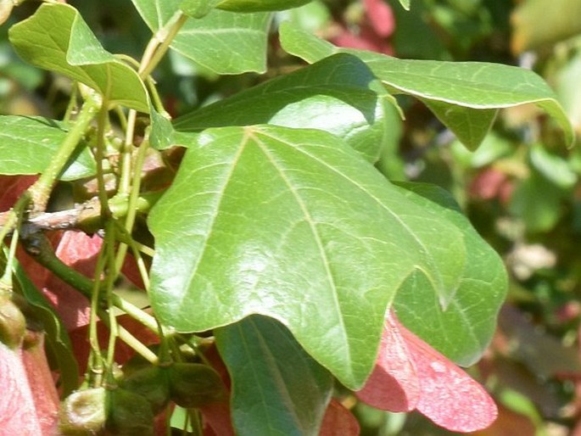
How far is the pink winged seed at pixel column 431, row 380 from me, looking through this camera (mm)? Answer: Close to 256 millimeters.
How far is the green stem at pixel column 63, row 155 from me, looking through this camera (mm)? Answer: Close to 252 millimeters.
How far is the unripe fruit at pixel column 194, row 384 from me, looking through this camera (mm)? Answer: Close to 242 millimeters.
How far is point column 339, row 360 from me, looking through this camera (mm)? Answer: Close to 226 millimeters.
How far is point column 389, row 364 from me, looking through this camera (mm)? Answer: Close to 251 millimeters.
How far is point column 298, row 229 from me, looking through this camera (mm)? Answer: Close to 234 millimeters.
